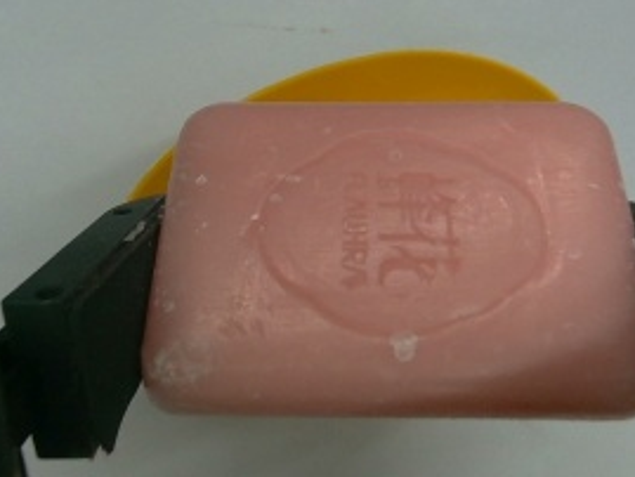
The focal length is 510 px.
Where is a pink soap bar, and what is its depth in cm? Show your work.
Position in the image: (400, 265)
Edge pixels: (403, 105), (403, 414)
Span in the image = 414 - 105 = 309 px
Real span ≈ 4.8 cm
Distance = focal length × real span / span in the image = 510 × 4.8 / 309 = 7.9 cm
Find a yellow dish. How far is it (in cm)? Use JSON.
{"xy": [388, 76], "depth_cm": 13.8}
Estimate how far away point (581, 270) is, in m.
0.075
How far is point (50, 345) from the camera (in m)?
0.063
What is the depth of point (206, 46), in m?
0.195
